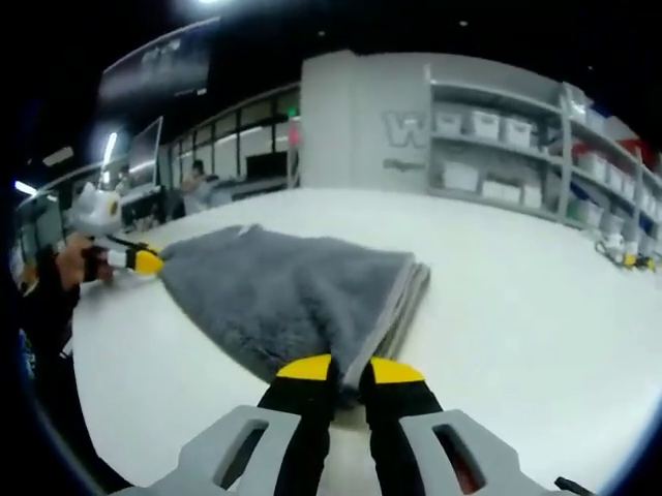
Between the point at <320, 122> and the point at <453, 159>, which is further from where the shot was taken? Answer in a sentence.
Of the point at <453, 159> and the point at <320, 122>, the one sitting further away is the point at <320, 122>.
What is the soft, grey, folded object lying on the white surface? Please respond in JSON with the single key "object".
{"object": "cloth"}
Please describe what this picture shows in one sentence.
A gripper with yellow-tipped jaws holds the edge of a folded grey cloth on a white table, while another yellow-tipped gripper, held by a person on the left, grips the opposite side of the cloth in a room with storage shelves.
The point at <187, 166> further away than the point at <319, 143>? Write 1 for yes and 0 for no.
1
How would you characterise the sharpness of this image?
Rather soft and slightly blurred.
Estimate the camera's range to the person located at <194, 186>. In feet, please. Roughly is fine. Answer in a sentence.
The camera is separated from the person located at <194, 186> by 8 ft.
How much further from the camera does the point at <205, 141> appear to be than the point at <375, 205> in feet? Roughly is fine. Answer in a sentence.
With the point at <375, 205> set to zero depth, the point at <205, 141> sits at 11 ft.
